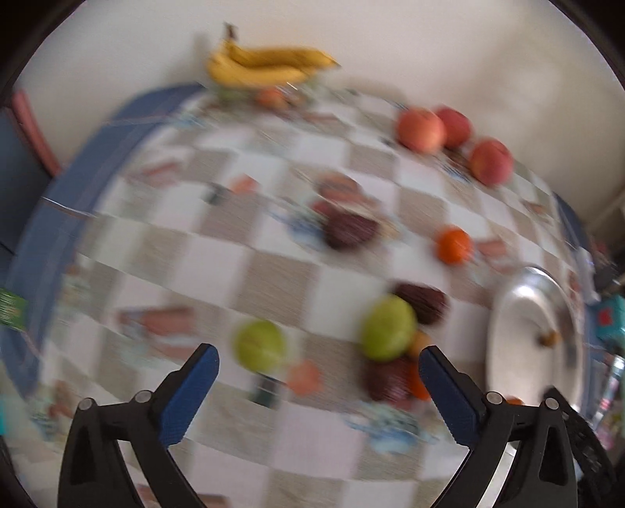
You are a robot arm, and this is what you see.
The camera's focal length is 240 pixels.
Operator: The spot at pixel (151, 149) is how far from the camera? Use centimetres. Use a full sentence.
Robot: From where the picture was taken, the spot at pixel (151, 149) is about 26.5cm away.
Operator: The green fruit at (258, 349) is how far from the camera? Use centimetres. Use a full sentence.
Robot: From where the picture was taken, the green fruit at (258, 349) is about 14.0cm away.
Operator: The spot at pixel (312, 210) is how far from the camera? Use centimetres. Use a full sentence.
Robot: From where the picture was taken, the spot at pixel (312, 210) is about 23.8cm away.
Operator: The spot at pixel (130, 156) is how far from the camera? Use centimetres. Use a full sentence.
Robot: From where the picture was taken, the spot at pixel (130, 156) is about 26.0cm away.
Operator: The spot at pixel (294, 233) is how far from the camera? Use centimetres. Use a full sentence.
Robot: From where the picture was taken, the spot at pixel (294, 233) is about 22.8cm away.
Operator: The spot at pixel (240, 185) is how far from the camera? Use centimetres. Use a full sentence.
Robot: From where the picture was taken, the spot at pixel (240, 185) is about 24.4cm away.
